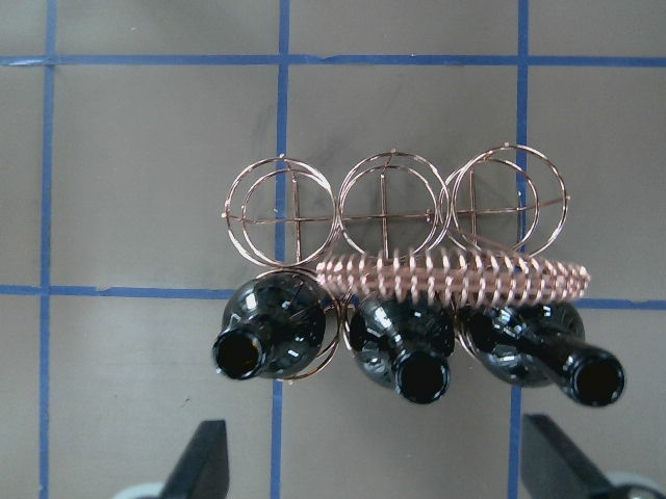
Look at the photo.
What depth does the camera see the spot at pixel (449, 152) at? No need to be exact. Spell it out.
Forty-eight centimetres.

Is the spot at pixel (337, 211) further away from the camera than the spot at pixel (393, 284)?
Yes.

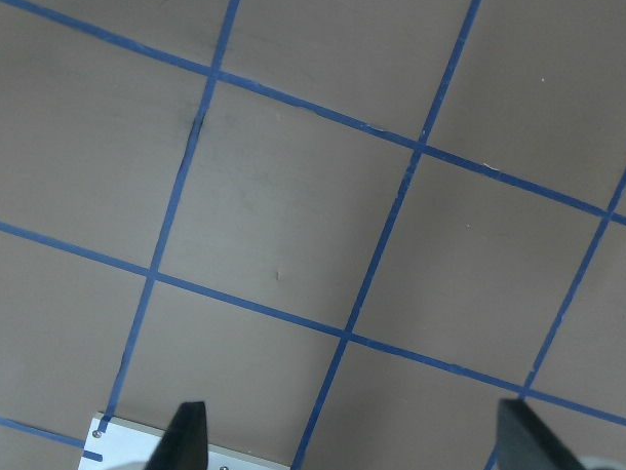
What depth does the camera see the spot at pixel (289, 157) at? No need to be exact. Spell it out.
Fifty-two centimetres.

